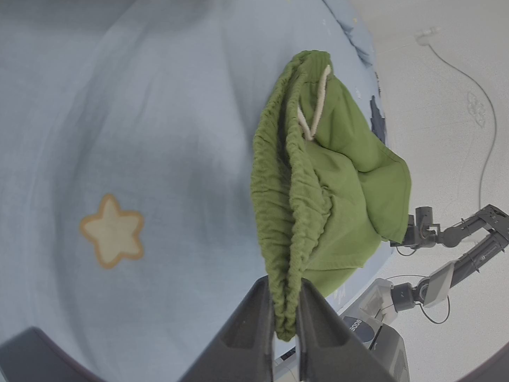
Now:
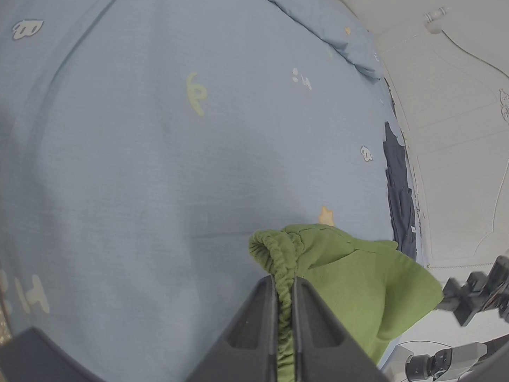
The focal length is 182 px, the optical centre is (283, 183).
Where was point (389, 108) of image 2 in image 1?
[376, 89]
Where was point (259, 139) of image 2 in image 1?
[309, 31]
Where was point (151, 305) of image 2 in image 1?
[263, 38]
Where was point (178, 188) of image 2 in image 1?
[280, 17]
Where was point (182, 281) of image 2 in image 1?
[278, 44]
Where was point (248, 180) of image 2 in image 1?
[305, 40]
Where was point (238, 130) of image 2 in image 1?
[301, 21]
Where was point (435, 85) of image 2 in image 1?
[415, 82]
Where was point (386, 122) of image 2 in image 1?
[373, 96]
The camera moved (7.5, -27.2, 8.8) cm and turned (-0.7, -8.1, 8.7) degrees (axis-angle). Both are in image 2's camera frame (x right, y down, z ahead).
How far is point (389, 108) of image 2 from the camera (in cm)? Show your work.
In image 1: (376, 89)
Lens distortion: too large to triangulate
Depth by eye: about 73.2 cm
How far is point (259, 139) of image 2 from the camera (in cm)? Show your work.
In image 1: (309, 31)
Lens distortion: too large to triangulate
Depth by eye: about 20.6 cm
